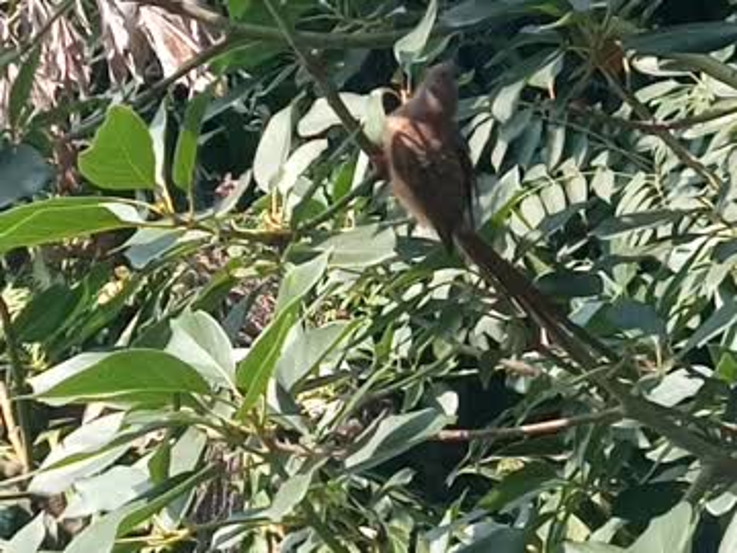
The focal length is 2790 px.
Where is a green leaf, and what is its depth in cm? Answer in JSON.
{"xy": [119, 377], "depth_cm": 229.2}
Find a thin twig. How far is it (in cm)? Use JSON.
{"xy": [529, 429], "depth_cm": 287.9}
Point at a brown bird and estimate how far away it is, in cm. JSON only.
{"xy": [451, 197], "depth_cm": 245.1}
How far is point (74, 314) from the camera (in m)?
2.754
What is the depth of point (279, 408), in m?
2.402
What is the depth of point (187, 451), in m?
2.461
